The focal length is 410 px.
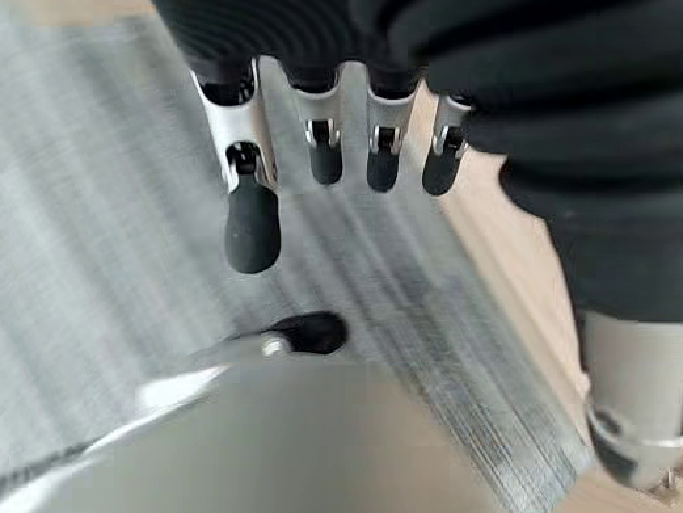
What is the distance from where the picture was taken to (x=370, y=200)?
25.33 inches

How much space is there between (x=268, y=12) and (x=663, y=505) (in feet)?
2.091

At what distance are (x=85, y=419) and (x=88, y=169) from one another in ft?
1.125

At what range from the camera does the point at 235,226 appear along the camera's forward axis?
11.6 centimetres

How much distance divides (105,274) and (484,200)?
0.541 metres

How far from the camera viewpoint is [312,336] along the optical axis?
57.8 centimetres

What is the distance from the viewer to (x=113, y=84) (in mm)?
624

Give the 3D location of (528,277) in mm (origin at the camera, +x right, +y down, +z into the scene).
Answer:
(256, 29, 550)

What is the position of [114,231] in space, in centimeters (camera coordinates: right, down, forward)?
(-31.8, -3.4, 59.0)

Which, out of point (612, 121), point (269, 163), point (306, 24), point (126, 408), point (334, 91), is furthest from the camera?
point (126, 408)

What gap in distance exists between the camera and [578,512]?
20.92 inches

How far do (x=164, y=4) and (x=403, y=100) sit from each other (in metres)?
0.091

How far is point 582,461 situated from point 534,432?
0.300 ft

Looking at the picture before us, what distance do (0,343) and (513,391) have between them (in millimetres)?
724

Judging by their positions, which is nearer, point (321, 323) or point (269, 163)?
point (269, 163)

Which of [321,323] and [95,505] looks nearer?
[95,505]

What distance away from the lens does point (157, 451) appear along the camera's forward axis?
19.6 cm

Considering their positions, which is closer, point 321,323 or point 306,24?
point 306,24

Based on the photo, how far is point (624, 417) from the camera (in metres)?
0.068

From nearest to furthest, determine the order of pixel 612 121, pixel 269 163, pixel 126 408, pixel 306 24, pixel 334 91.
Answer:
pixel 612 121 → pixel 306 24 → pixel 269 163 → pixel 334 91 → pixel 126 408

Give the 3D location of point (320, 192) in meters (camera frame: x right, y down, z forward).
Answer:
(-0.032, -0.098, 0.636)

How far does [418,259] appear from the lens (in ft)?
2.085

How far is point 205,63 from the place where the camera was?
9.6 cm
